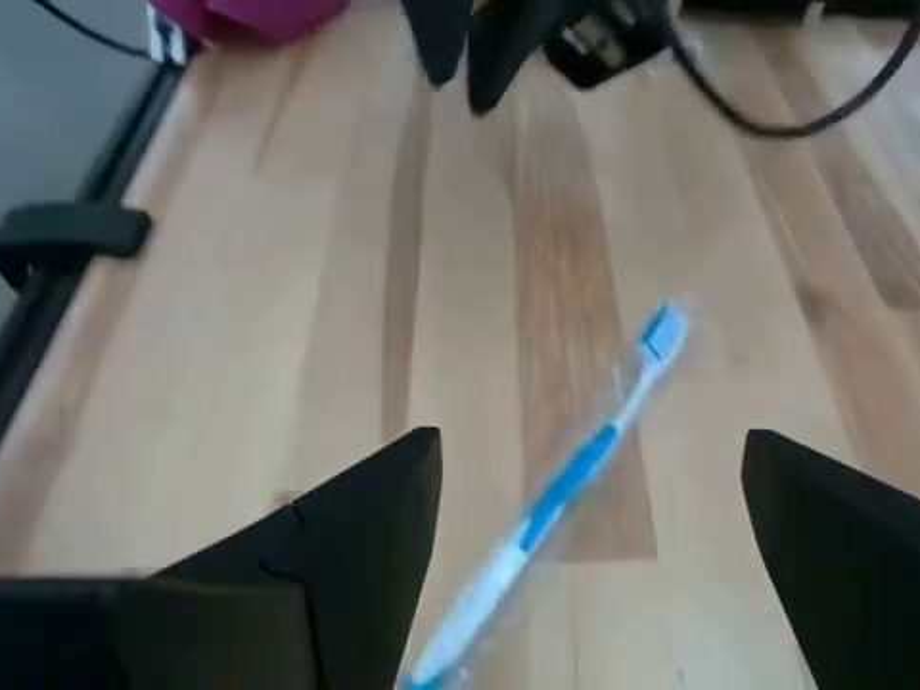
The camera's distance to the toothbrush comes out to 27.3 centimetres.
Before approaching the magenta cloth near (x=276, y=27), the arm must first move 16.6 centimetres left and 10.4 centimetres up.
The forward offset of the magenta cloth from the gripper's fingertips along the gripper's pointing direction is 31.8 centimetres.
